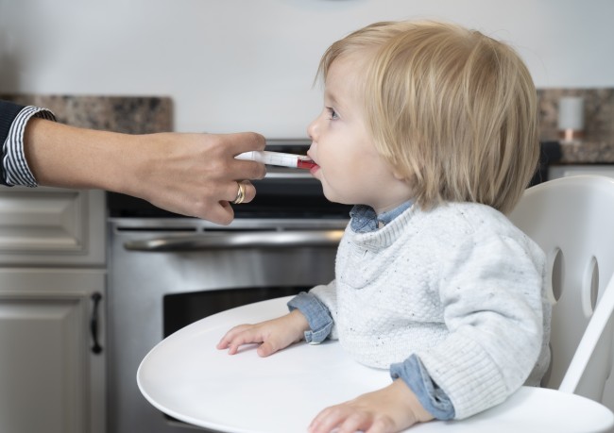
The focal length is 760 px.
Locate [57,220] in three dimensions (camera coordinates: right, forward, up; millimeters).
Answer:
(-603, 1839, -9)

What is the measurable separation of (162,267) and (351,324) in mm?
936

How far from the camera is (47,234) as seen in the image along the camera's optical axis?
73.2 inches

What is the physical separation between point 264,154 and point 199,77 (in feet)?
4.40

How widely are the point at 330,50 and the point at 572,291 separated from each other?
45 cm

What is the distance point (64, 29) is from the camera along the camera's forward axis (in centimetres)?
234

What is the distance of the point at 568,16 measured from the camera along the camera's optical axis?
90.8 inches

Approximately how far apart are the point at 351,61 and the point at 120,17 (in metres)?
1.56

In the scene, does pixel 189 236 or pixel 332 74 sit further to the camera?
pixel 189 236

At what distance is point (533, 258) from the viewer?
876 millimetres

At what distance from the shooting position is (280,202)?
69.4 inches

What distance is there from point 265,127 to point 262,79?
0.49 ft

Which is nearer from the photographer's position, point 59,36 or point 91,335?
point 91,335

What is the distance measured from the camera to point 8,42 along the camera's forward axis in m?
2.36

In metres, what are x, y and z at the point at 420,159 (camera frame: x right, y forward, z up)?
(0.13, 0.90, 0.07)

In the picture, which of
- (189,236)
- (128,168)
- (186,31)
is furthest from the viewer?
(186,31)

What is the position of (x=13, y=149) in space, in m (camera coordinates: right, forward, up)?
(-0.43, 1.13, 0.10)

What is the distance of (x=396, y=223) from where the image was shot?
35.5 inches

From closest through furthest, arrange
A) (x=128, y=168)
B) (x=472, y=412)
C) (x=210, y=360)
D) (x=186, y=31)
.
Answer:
(x=472, y=412), (x=210, y=360), (x=128, y=168), (x=186, y=31)

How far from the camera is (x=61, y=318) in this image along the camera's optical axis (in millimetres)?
1871

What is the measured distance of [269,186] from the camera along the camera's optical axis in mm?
1727

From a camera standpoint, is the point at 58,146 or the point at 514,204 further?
the point at 58,146

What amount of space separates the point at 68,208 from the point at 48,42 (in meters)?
0.75
